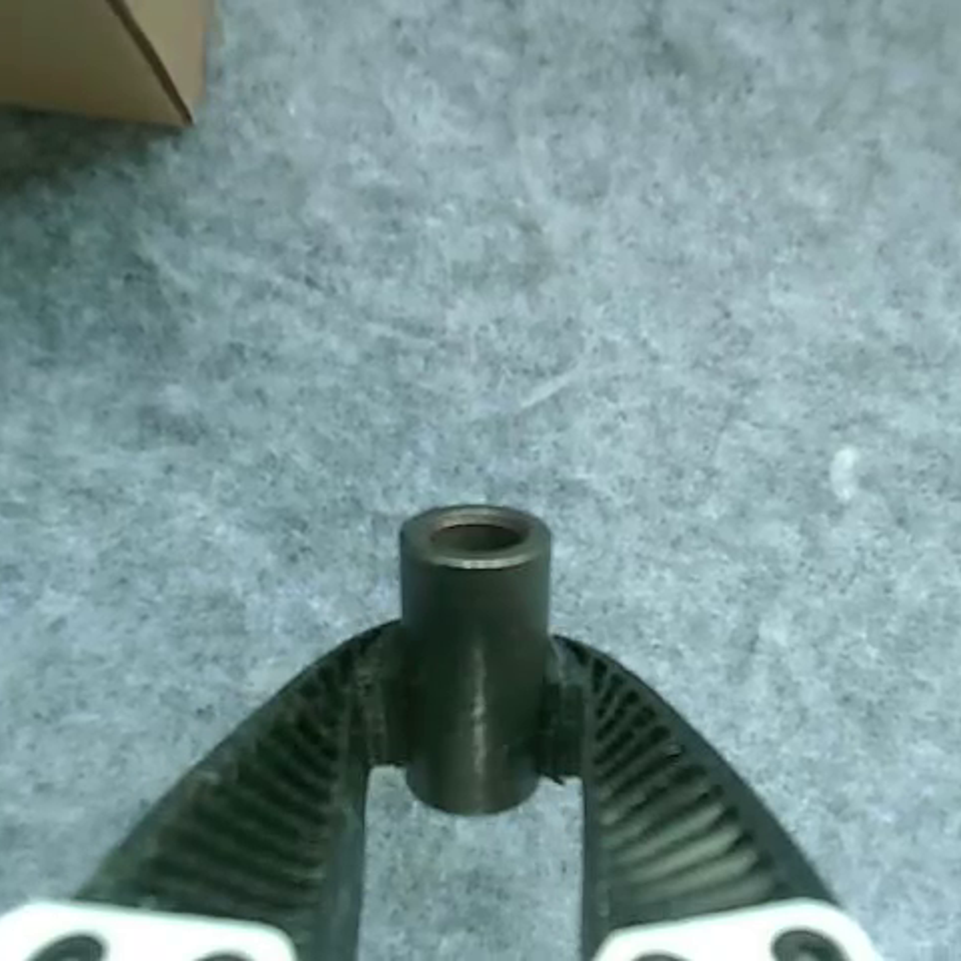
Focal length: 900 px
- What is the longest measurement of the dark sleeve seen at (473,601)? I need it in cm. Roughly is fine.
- Approx. 4 cm.
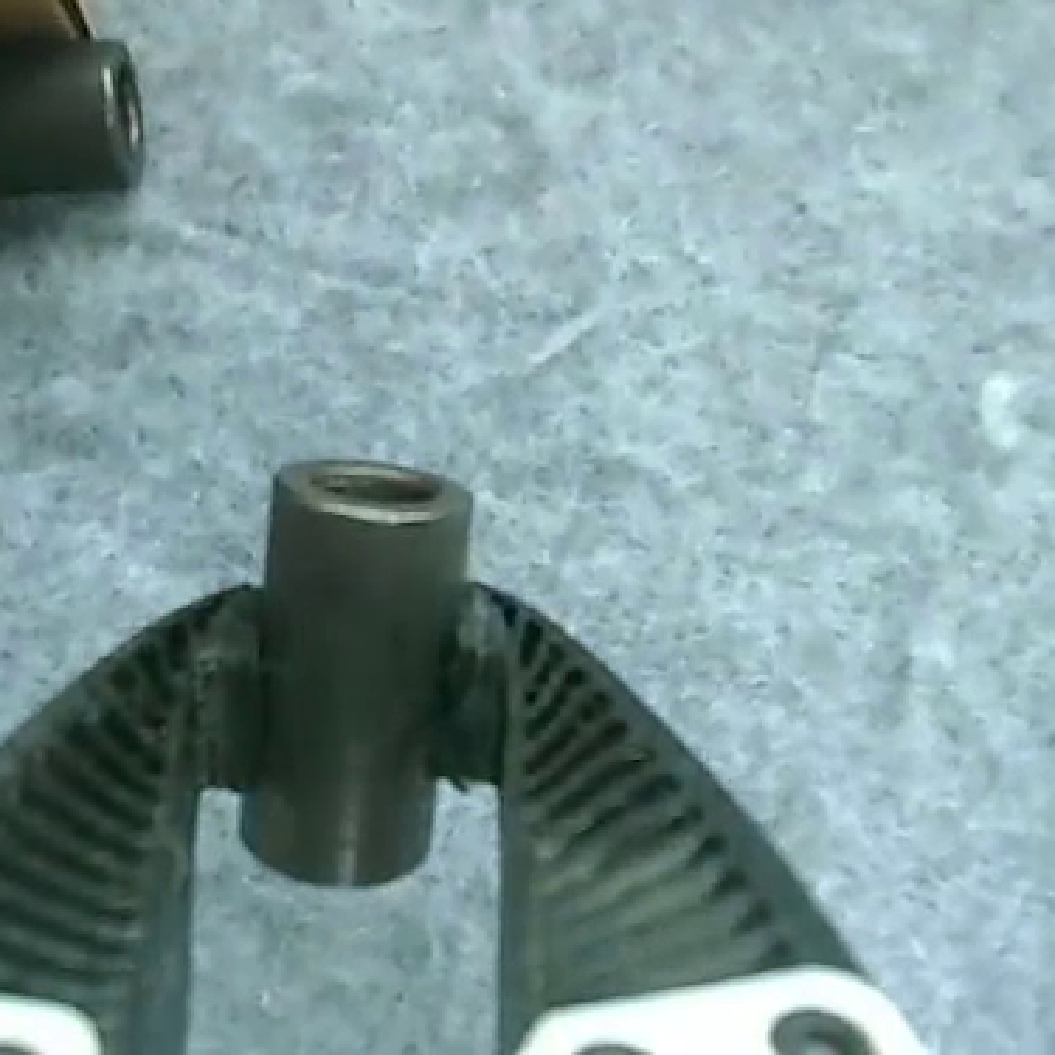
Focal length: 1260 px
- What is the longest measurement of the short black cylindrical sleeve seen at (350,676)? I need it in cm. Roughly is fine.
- Approx. 4 cm.
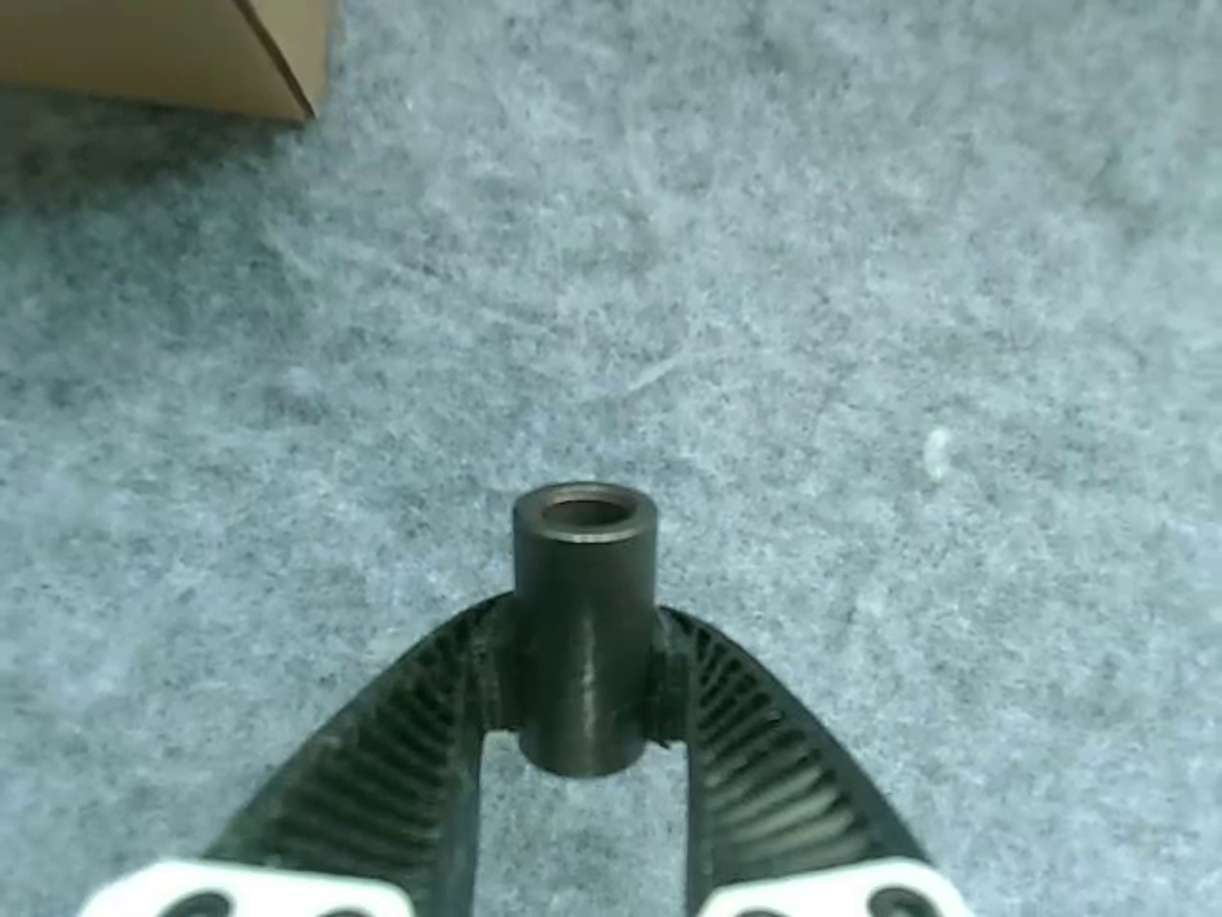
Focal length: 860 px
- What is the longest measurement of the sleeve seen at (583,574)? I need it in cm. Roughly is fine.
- Approx. 4 cm.
